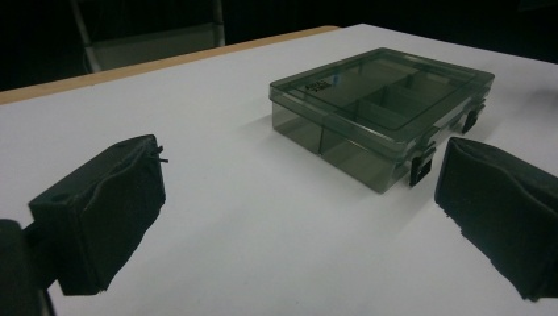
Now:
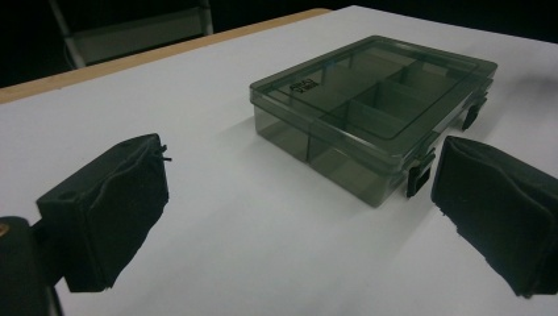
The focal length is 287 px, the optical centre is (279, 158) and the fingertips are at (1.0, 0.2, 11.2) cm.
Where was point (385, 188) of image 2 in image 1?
[390, 174]
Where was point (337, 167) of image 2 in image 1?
[347, 159]
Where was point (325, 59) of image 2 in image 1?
[337, 66]
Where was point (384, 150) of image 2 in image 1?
[390, 138]
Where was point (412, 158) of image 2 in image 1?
[415, 148]
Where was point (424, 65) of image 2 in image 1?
[427, 74]
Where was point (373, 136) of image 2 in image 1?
[380, 127]
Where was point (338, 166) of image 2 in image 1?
[349, 158]
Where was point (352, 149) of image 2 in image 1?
[361, 138]
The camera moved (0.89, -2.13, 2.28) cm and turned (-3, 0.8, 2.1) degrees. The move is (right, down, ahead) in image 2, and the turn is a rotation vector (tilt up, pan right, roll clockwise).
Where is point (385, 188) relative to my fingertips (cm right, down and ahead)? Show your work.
Same point in image 1: (390, 174)
Lens distortion: small
With the camera's turn undone = (390, 174) rotated by (3, -0.8, -2.1) degrees = (386, 155)
Disparity in y = 155 - 188 = -33 px
Pixels from centre = 155 - 158 = -3 px
Depth = (focal length * move down - pixels from centre * move ahead) / disparity = (287 * (-2.13) - (-3) * 2.28) / (-33) = (-611.31 - (-6.84)) / (-33) = -604.47 / (-33) = 18.3 cm
Right of the camera = (x - centre x) * depth / focal length = (385 - 279) * 18.3 / 287 = 6.8 cm
Down from the camera = (y - centre y) * depth / focal length = (188 - 158) * 18.3 / 287 = 1.9 cm
From the fingertips = (right, down, depth) - fingertips = (6.8, 1.9, 18.3) - (1.0, 0.2, 11.2) = (5.8, 1.7, 7.1) cm
Between the fingers? no
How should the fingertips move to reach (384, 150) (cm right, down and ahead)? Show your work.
Same point in image 1: (390, 138)
Lens distortion: small
With the camera's turn undone = (390, 138) rotated by (3, -0.8, -2.1) degrees = (385, 119)
Disparity in y = 119 - 150 = -31 px
Pixels from centre = 119 - 158 = -39 px
Depth = (focal length * move down - pixels from centre * move ahead) / disparity = (287 * (-2.13) - (-39) * 2.28) / (-31) = (-611.31 - (-88.92)) / (-31) = -522.39 / (-31) = 16.9 cm
Right of the camera = (x - centre x) * depth / focal length = (384 - 279) * 16.9 / 287 = 6.2 cm
Down from the camera = (y - centre y) * depth / focal length = (150 - 158) * 16.9 / 287 = -0.5 cm
From the fingertips = (right, down, depth) - fingertips = (6.2, -0.5, 16.9) - (1.0, 0.2, 11.2) = (5.2, -0.7, 5.7) cm
Between the fingers? no
